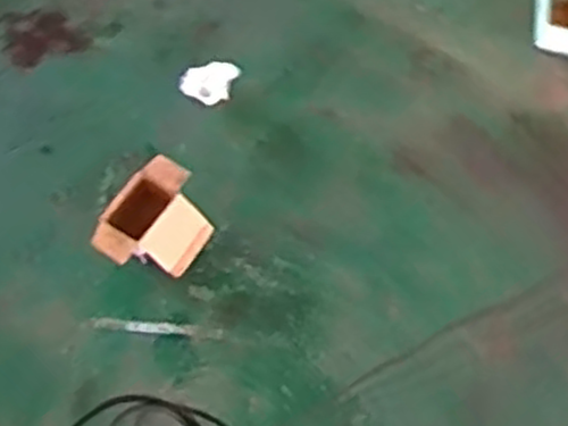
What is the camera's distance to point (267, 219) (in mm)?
1717

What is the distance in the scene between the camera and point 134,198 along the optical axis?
1599 mm

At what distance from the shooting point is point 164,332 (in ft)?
5.286

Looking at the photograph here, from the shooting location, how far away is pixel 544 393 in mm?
1602

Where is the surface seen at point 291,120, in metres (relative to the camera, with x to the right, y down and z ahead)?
(0.016, -0.195, 1.809)

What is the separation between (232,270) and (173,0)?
2.162 ft

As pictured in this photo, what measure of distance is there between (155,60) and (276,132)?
0.312m

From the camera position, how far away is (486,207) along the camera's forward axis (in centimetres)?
178.9

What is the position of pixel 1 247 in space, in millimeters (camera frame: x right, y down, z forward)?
(-542, 65, 1669)

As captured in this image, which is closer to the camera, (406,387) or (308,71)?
(406,387)

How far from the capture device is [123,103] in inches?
70.70

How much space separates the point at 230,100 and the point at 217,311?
45.8cm

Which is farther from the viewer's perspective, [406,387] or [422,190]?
[422,190]

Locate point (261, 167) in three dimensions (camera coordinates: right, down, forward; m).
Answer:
(-0.045, -0.093, 1.759)

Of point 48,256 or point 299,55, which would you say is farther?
point 299,55

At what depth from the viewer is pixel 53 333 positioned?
1601 millimetres

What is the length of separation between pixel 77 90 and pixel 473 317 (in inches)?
37.02

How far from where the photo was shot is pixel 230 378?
1.566 meters

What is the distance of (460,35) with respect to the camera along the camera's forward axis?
1.853 metres

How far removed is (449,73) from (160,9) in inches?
25.69

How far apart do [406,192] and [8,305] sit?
815 millimetres
